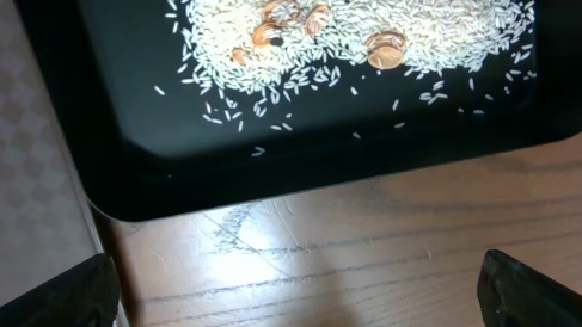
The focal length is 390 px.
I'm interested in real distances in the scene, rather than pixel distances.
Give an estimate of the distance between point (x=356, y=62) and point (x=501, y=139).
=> 91mm
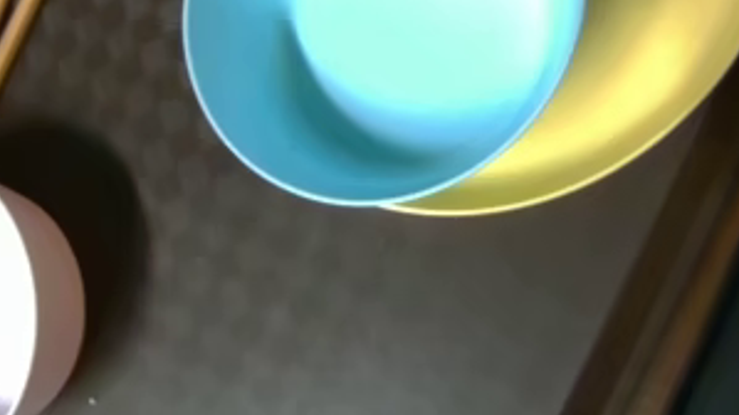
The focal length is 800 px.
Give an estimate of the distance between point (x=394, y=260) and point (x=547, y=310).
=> 53mm
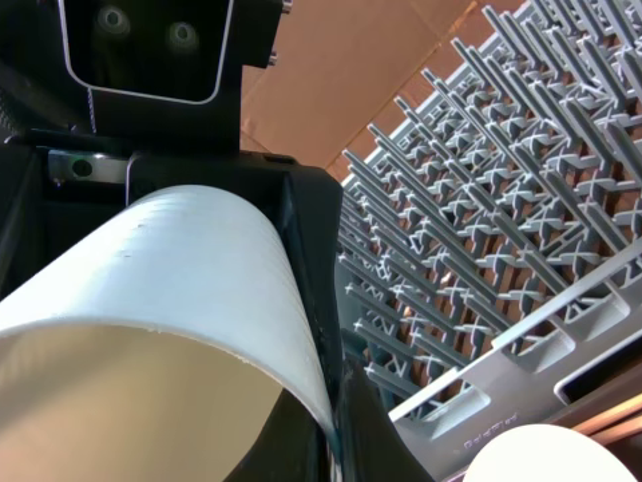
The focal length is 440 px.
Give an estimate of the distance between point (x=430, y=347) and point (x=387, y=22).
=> 566mm
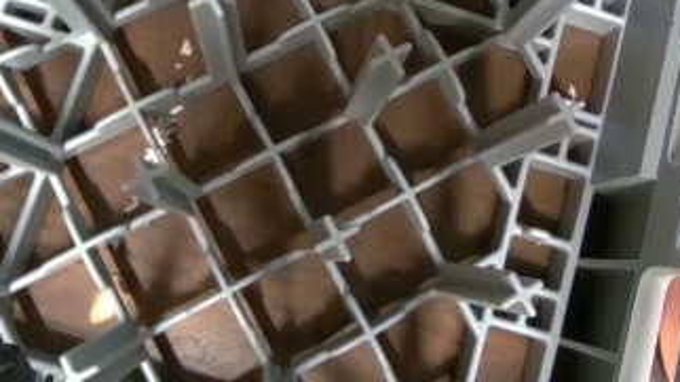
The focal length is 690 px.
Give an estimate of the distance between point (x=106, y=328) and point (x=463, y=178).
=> 149mm
